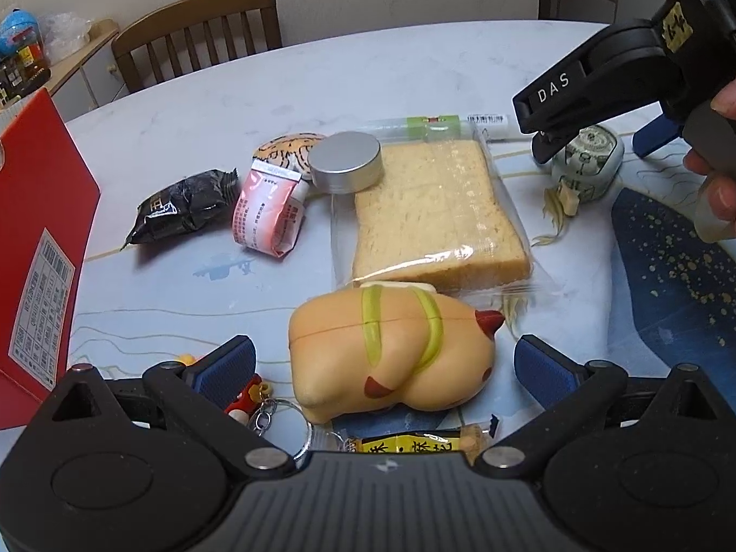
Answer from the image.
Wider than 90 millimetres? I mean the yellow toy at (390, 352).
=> No.
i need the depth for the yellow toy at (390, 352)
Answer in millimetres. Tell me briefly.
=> From the lens, the yellow toy at (390, 352) is about 125 millimetres away.
